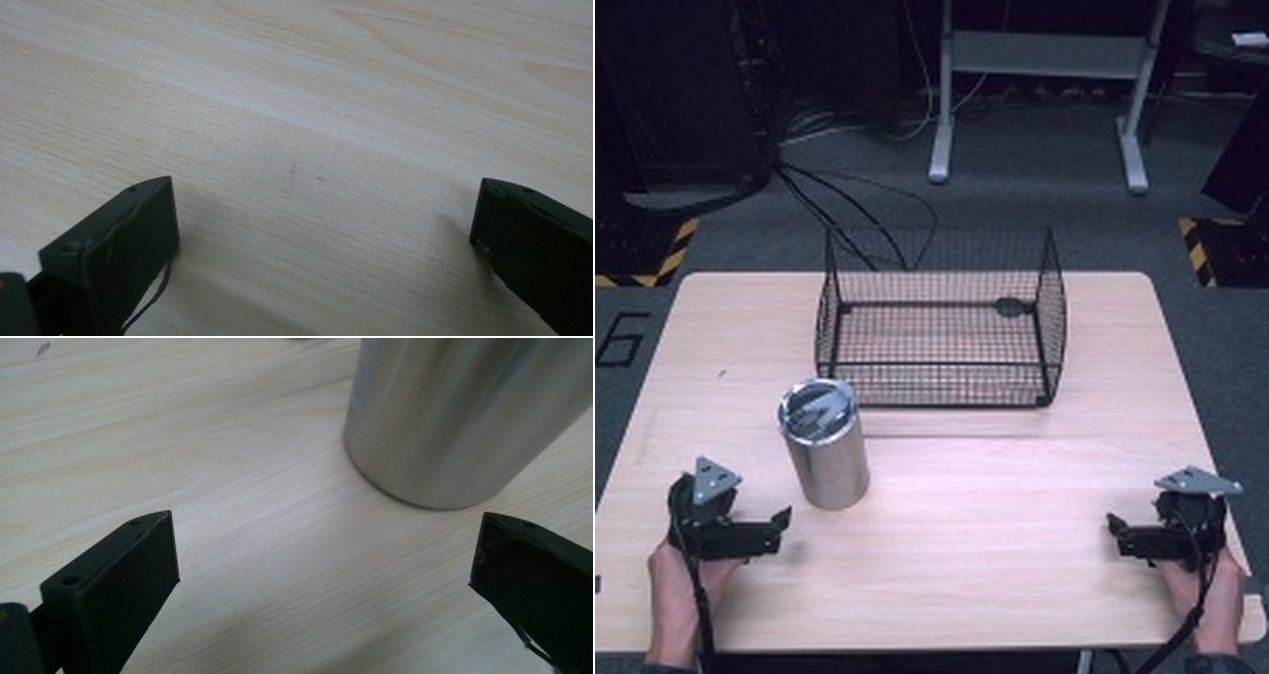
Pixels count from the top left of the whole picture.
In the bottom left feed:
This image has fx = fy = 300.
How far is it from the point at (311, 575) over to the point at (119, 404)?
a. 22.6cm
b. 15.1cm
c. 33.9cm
b
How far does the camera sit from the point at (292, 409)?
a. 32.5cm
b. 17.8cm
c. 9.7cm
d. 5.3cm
b
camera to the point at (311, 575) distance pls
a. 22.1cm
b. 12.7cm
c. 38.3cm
b
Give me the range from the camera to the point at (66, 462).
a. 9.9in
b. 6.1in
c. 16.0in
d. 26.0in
b
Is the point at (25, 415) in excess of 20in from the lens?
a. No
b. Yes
a
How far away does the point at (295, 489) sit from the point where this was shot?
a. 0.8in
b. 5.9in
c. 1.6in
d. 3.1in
b
